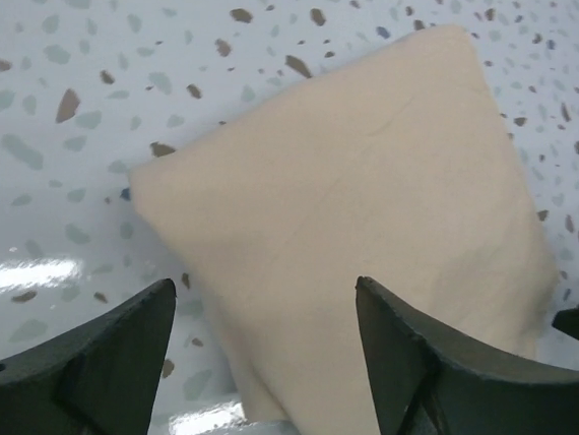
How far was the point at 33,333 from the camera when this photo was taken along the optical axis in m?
0.248

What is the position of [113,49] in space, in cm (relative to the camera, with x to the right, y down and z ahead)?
(-13.7, -13.0, 30.3)

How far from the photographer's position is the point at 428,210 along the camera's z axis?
29.2 centimetres

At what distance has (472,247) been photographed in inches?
11.93

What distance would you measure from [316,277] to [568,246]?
332 millimetres

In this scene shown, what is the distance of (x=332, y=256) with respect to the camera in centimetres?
25.9

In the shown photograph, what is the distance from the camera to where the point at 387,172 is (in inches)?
11.19

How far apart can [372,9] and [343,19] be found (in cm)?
3.9

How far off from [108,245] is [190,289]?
0.212 ft

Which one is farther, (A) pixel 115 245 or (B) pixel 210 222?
(A) pixel 115 245

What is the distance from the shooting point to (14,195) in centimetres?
26.1

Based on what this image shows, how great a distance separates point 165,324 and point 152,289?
0.043 ft

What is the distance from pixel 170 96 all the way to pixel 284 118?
108mm

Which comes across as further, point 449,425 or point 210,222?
point 210,222

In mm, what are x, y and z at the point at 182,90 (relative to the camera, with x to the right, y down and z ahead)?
(-86, -101, 315)

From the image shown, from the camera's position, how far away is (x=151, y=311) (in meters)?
0.119

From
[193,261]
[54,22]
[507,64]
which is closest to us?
[193,261]

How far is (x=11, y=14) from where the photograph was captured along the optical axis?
284 millimetres

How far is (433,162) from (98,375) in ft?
0.905

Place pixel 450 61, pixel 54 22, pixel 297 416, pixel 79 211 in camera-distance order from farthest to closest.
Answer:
1. pixel 450 61
2. pixel 54 22
3. pixel 79 211
4. pixel 297 416

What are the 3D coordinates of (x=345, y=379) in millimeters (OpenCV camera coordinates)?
(37, 106, 257)

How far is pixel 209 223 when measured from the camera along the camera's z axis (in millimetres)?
231

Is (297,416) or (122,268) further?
(122,268)
